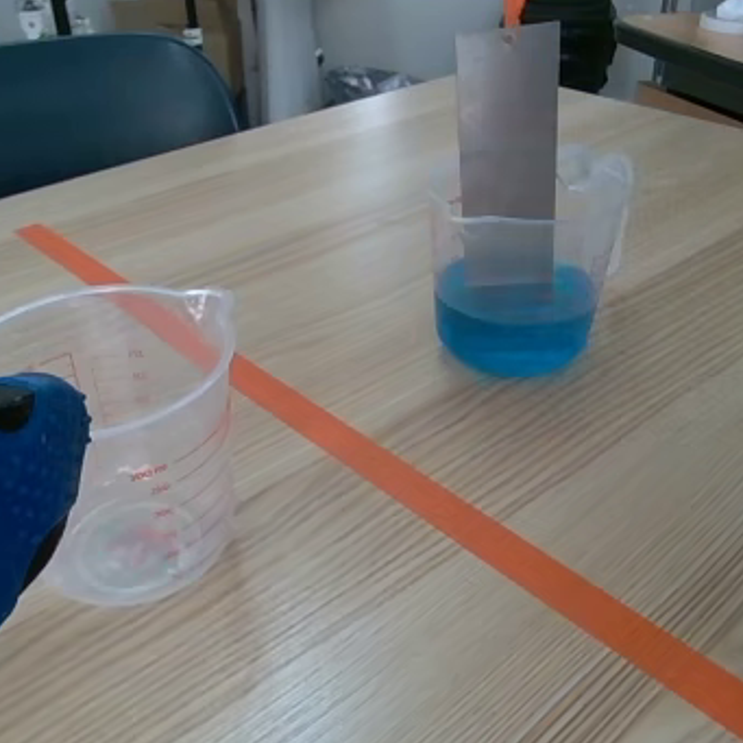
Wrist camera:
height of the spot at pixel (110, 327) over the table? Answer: 0.075 m
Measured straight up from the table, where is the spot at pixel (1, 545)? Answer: 0.159 m
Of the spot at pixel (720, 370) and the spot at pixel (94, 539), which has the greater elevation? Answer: the spot at pixel (94, 539)
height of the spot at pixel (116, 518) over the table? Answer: 0.046 m
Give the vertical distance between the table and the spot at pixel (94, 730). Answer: 0.000 m
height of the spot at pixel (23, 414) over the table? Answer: 0.169 m
